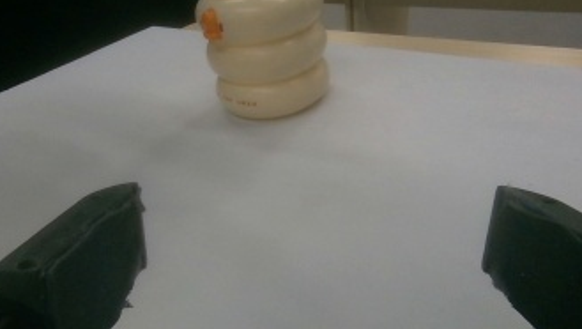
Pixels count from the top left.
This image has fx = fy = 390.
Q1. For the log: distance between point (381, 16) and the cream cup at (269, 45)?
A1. 166.0 centimeters

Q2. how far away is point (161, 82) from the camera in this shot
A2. 43.0 centimeters

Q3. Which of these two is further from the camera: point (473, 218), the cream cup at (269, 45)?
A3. the cream cup at (269, 45)

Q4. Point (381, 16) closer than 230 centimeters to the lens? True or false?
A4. true

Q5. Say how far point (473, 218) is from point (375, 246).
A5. 5.8 centimeters

